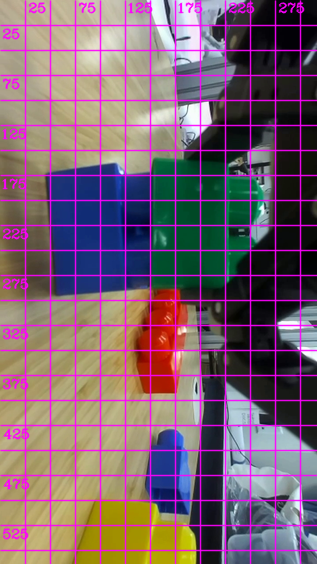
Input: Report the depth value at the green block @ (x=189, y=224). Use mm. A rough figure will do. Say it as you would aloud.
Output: one hundred forty-nine millimetres
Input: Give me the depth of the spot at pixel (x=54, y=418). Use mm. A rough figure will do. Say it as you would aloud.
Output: one hundred fifty-six millimetres
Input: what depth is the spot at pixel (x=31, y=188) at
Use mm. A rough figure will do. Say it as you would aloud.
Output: one hundred forty-nine millimetres
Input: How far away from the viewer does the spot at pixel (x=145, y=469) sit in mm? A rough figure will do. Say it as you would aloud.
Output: two hundred ninety-five millimetres
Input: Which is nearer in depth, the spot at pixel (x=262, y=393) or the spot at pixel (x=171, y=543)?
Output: the spot at pixel (x=262, y=393)
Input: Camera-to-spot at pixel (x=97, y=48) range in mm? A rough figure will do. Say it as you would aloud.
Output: two hundred forty-four millimetres
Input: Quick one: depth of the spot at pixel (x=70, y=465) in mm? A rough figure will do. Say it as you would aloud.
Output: one hundred sixty-eight millimetres
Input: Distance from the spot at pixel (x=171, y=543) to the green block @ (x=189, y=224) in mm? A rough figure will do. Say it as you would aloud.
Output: one hundred sixty-five millimetres
